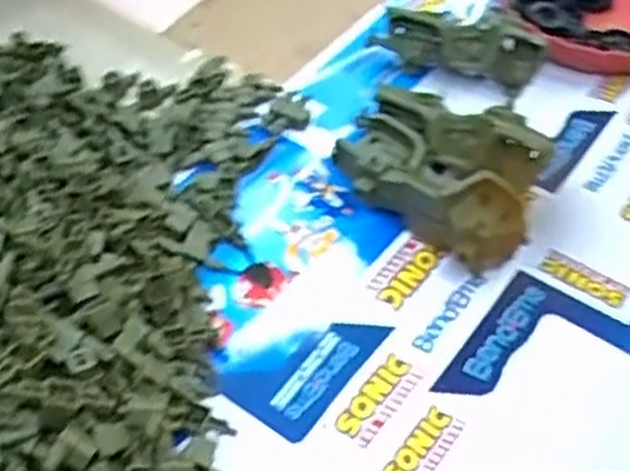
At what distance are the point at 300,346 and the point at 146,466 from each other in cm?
15.7

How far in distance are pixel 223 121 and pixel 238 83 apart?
62 millimetres

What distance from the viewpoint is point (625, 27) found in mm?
946

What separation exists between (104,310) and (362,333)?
203 millimetres

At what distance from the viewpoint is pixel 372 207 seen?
28.96 inches

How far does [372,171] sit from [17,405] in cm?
33.7

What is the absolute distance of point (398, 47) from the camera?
2.714ft

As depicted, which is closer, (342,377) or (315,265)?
(342,377)

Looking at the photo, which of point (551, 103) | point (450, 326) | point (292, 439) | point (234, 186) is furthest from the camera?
point (551, 103)

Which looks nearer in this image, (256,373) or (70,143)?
(256,373)

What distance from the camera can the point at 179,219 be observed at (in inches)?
26.41

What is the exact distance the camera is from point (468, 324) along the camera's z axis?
0.664 m

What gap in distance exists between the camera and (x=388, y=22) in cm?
82.0

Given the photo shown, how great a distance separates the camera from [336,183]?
2.484 feet

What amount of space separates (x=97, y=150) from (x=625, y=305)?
48.8cm

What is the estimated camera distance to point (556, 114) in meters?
0.849

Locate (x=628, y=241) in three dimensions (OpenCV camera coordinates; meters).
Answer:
(0.287, 0.006, 0.729)

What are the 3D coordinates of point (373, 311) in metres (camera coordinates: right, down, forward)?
(0.050, 0.064, 0.677)

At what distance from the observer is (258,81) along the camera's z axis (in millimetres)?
825

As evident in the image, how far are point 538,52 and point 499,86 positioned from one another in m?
0.052

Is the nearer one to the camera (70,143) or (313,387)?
(313,387)

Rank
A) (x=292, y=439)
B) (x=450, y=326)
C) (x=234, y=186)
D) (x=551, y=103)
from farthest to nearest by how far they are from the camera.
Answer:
(x=551, y=103)
(x=234, y=186)
(x=450, y=326)
(x=292, y=439)

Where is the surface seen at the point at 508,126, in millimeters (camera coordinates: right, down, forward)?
(177, -100, 731)
